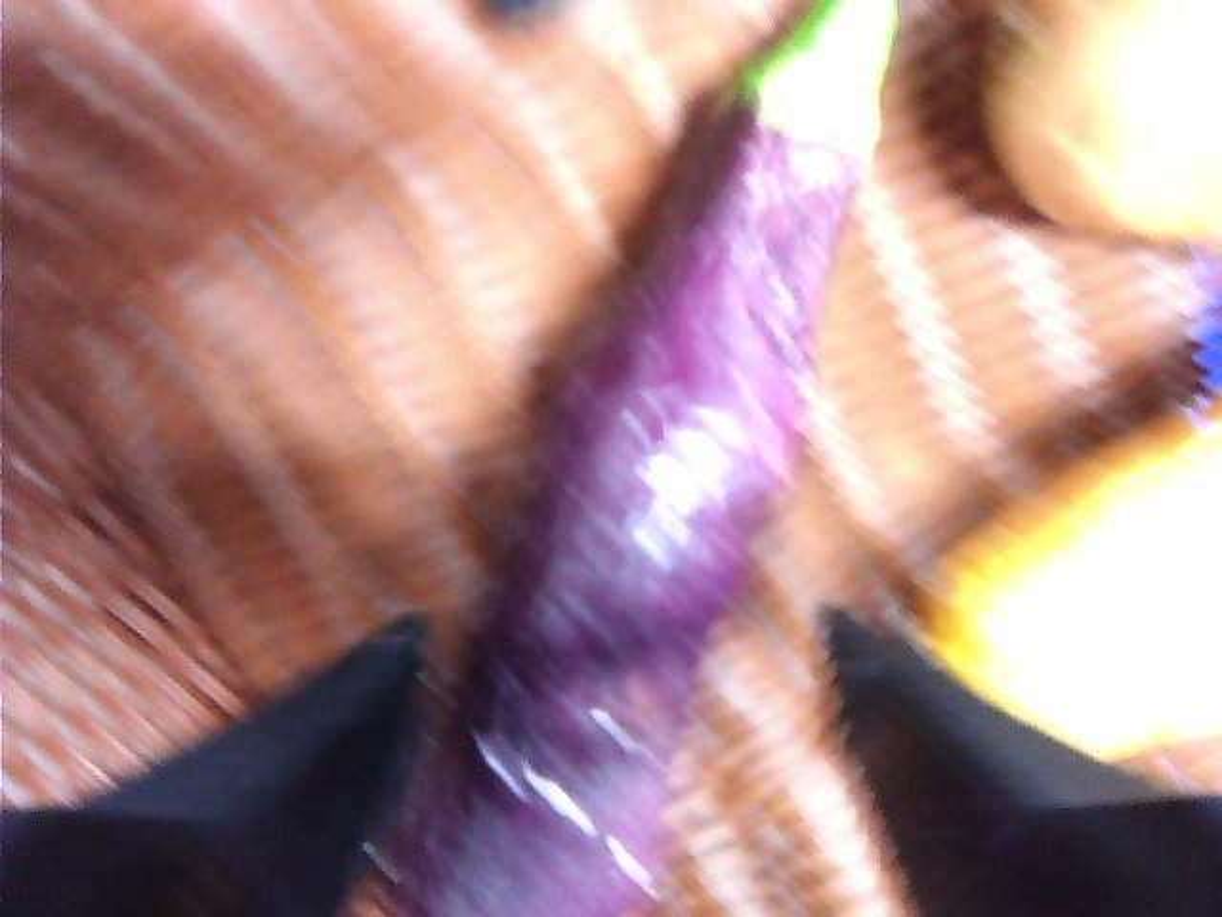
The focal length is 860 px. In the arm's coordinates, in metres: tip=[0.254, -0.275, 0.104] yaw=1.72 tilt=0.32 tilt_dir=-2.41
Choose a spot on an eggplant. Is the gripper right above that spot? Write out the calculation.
Eggplant: pixel (669, 480)
Going straight down, the gripper lands at: (636, 616)
Gap right in the image ≈ 0.005 m
Gap up in the image ≈ 0.022 m
Image right, in the arm's axes = (cos(yaw), sin(yaw)) = (cos(1.72), sin(1.72)) = (-0.149, 0.989)
Image up, in the arm's axes = (-sin(yaw), cos(yaw)) = (-0.989, -0.149)
Move = gap right × image right + gap up × image up = 0.005 × (-0.149, 0.989) + 0.022 × (-0.989, -0.149) = (-0.023, 0.002) m
New position = tip + move = (0.254, -0.275) + (-0.023, 0.002) = (0.231, -0.273) m
Distance to move = √((-0.023)² + 0.002²) = 0.023 m
Lined up (within 0.02 m)? 0.023 ≥ 0.02, so no
